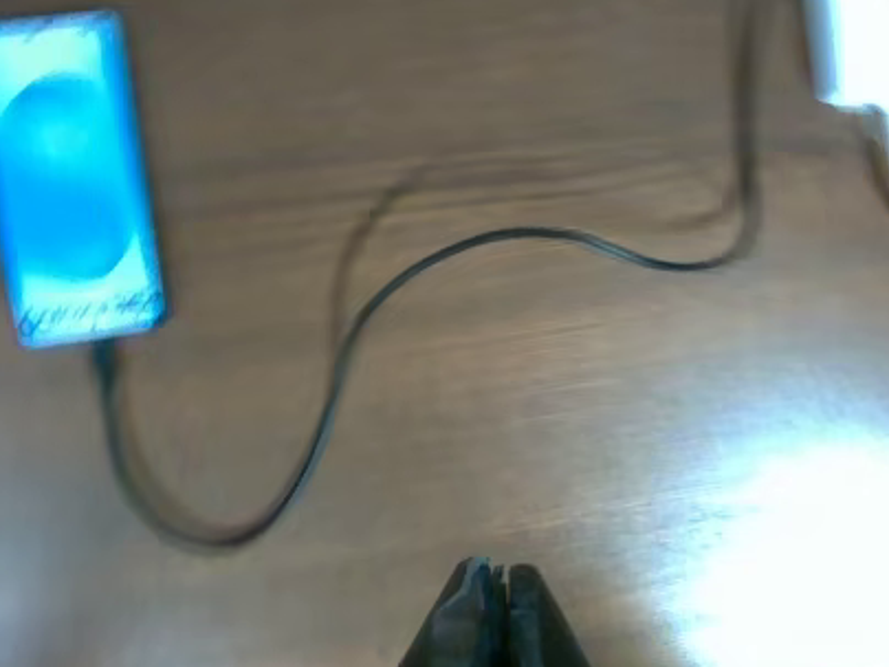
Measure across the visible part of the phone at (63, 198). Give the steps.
True span: about 16.6 cm
Edges: (36, 19), (85, 339)
Span in pixels = sqrt((85 - 36)^2 + (339 - 19)^2) = 324 px
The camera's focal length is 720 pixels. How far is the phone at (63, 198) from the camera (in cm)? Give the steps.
Distance from the camera = focal length * true span / span in pixels = 720 * 16.6 / 324 = 36.9 cm
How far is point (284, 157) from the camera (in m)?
0.382
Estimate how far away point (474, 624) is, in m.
0.074
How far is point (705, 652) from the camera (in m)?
0.420
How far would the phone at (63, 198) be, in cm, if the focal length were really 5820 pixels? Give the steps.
Distance from the camera = focal length * true span / span in pixels = 5820 * 16.6 / 324 = 298.2 cm
